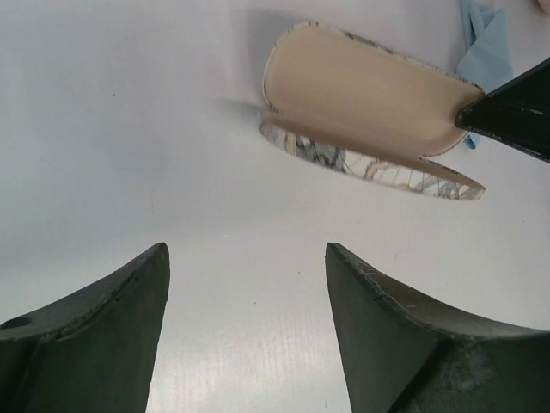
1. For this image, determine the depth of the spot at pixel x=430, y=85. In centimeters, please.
24.7 cm
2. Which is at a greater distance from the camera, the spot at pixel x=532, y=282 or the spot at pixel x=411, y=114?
The spot at pixel x=532, y=282
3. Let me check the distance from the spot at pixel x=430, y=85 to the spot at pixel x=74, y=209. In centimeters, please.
23.1 cm
